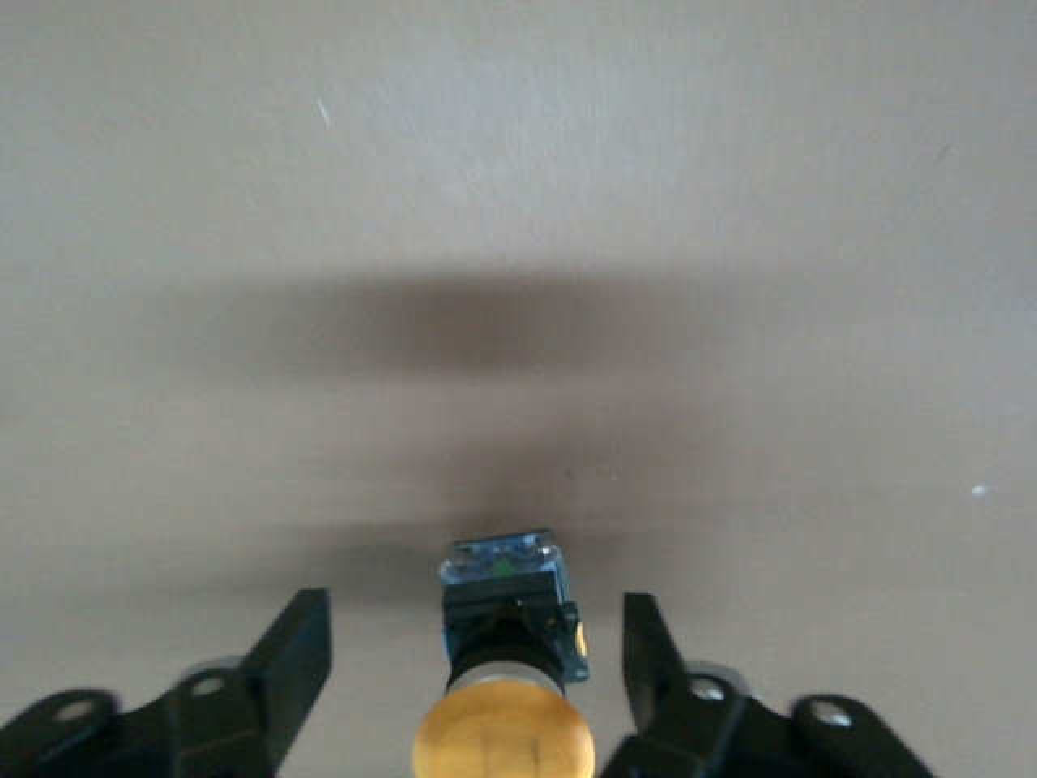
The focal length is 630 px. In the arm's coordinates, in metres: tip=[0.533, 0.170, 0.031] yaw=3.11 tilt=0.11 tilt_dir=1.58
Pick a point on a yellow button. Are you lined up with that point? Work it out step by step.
Yellow button: at (499, 713)
Spot straight below the gripper: (481, 619)
Gap right in the image ≈ 0.006 m
Gap up in the image ≈ 0.005 m (as if seen from straight overhead; perspective puts the point's pixel below the landing spot)
Image right, in the arm's axes = (cos(yaw), sin(yaw)) = (cos(3.11), sin(3.11)) = (-1.000, 0.032)
Image up, in the arm's axes = (-sin(yaw), cos(yaw)) = (-0.032, -1.000)
Move = gap right × image right + gap up × image up = 0.006 × (-1.000, 0.032) + 0.005 × (-0.032, -1.000) = (-0.006, -0.005) m
Goal = tip + move = (0.533, 0.170) + (-0.006, -0.005) = (0.527, 0.165) m
Length of the move = √((-0.006)² + (-0.005)²) = 0.008 m
Lined up (within 0.02 m)? 0.008 < 0.02, so yes
